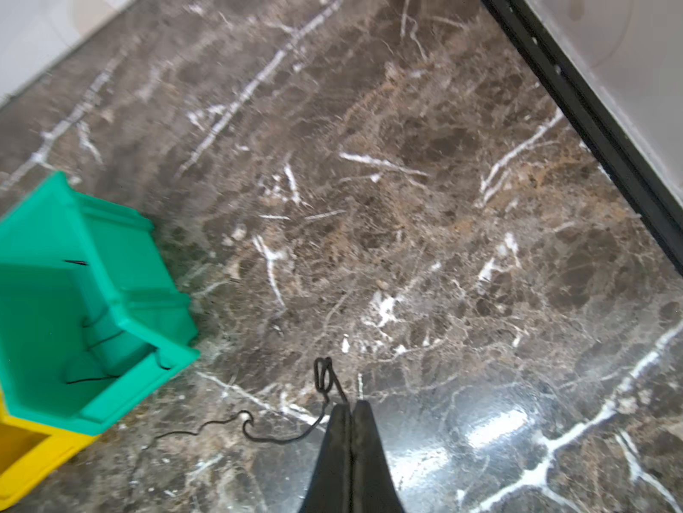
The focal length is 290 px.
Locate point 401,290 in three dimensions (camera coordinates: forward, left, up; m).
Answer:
(0.249, -0.053, -0.027)

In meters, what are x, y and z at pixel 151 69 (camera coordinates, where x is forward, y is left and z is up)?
(0.338, 0.219, 0.203)

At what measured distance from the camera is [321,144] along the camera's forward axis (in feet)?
0.918

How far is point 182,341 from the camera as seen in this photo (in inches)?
10.29

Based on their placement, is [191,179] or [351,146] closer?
[351,146]

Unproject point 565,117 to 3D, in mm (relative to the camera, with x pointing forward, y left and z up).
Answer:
(230, -187, 108)

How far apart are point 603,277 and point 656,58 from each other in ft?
0.556

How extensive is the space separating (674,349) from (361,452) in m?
0.272

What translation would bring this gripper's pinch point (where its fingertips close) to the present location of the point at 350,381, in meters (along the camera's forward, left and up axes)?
(0.156, -0.006, -0.052)

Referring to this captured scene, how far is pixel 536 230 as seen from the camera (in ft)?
0.748

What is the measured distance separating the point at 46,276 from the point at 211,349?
0.182 meters

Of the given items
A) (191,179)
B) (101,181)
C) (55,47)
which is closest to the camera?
(191,179)

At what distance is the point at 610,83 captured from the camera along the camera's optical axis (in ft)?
0.839

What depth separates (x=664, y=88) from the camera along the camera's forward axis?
0.220 meters

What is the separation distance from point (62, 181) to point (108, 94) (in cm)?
16.8

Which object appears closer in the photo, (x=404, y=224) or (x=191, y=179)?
(x=404, y=224)

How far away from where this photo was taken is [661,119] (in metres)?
0.231

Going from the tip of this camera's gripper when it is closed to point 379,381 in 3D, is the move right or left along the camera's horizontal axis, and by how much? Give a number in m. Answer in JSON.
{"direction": "right", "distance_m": 0.030}

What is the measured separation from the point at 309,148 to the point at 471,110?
15.2 centimetres

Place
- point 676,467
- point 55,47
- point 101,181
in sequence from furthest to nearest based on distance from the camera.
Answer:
point 55,47 > point 101,181 > point 676,467

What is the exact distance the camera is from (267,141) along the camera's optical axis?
0.964ft

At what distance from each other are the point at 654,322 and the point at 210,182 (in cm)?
40.1

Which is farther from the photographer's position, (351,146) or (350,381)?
(351,146)

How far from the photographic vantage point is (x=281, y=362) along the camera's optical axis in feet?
0.876

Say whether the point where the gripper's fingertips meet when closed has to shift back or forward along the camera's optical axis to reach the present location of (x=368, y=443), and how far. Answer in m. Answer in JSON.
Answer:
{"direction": "back", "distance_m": 0.021}

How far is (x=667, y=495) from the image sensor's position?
193mm

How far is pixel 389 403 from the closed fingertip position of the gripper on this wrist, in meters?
0.166
